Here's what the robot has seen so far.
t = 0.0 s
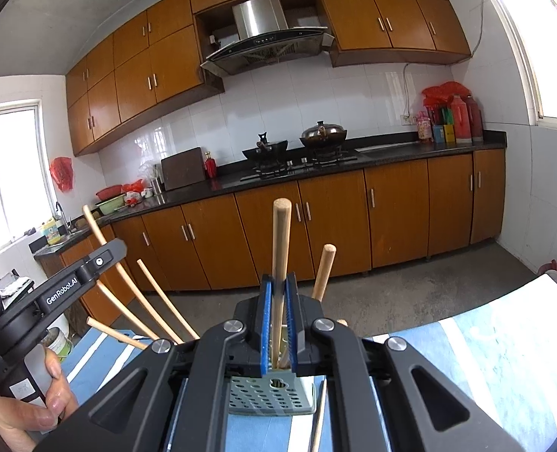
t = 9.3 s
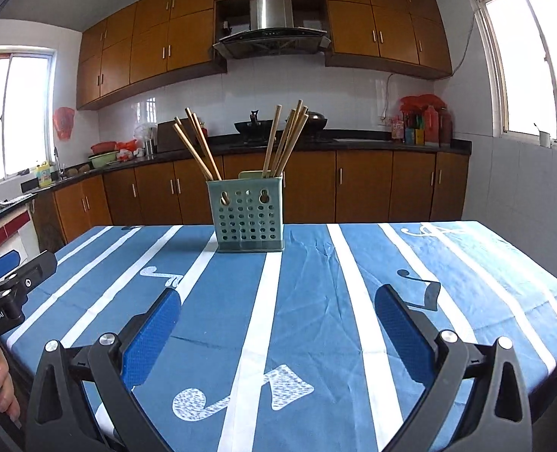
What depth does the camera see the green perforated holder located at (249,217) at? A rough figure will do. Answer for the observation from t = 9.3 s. Looks like 41 centimeters.
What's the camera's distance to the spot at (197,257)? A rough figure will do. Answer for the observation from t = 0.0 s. Roughly 152 centimeters from the viewpoint.
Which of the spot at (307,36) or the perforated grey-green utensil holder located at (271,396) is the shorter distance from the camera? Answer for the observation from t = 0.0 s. The perforated grey-green utensil holder located at (271,396) is closest.
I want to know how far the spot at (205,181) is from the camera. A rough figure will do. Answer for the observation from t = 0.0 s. Close to 178 centimeters.
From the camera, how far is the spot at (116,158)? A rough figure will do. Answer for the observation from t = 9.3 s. It's about 185 centimeters away.
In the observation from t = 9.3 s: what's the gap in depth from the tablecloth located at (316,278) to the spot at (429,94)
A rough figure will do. Approximately 122 centimeters.
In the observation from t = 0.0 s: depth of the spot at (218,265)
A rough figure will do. Its depth is about 153 centimeters.
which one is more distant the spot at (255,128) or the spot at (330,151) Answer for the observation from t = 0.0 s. The spot at (255,128), by depth.
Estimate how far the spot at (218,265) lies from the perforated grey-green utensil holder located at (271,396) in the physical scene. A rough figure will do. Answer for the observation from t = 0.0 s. That's roughly 137 centimeters.
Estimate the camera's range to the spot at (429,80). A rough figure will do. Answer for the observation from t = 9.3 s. It's roughly 160 centimeters from the lens.
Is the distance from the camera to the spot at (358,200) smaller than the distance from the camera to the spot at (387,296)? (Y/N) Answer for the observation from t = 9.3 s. N
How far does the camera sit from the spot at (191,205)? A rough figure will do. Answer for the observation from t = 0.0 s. Looks like 138 centimeters.
